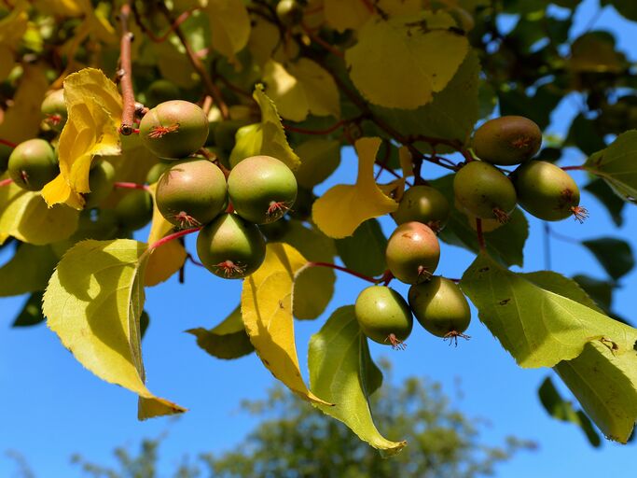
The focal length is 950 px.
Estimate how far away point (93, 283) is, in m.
0.324
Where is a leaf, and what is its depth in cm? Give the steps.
Pixel: (104, 314)
Edge pixels: (80, 243), (140, 418)
Span in the image = sqrt((140 - 80)^2 + (418 - 243)^2) = 185 px
True span ≈ 6.1 cm
Distance = focal length * true span / span in the image = 950 * 6.1 / 185 = 31.3 cm
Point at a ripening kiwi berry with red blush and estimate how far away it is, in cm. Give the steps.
Pixel: (174, 129)
Edge pixels: (140, 134), (207, 123)
Span in the image = sqrt((207 - 140)^2 + (134 - 123)^2) = 68 px
True span ≈ 2.2 cm
Distance = focal length * true span / span in the image = 950 * 2.2 / 68 = 30.7 cm
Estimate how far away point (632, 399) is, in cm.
32.7
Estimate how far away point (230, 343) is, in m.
0.420
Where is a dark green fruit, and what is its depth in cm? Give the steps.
Pixel: (547, 191)
Edge pixels: (516, 170), (587, 217)
Span in the image = sqrt((587 - 516)^2 + (217 - 170)^2) = 85 px
True span ≈ 3.0 cm
Distance = focal length * true span / span in the image = 950 * 3.0 / 85 = 33.5 cm
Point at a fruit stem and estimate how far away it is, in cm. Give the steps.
Pixel: (172, 237)
Edge pixels: (148, 247), (200, 228)
Span in the image = sqrt((200 - 148)^2 + (247 - 228)^2) = 55 px
True span ≈ 2.0 cm
Distance = focal length * true span / span in the image = 950 * 2.0 / 55 = 34.5 cm
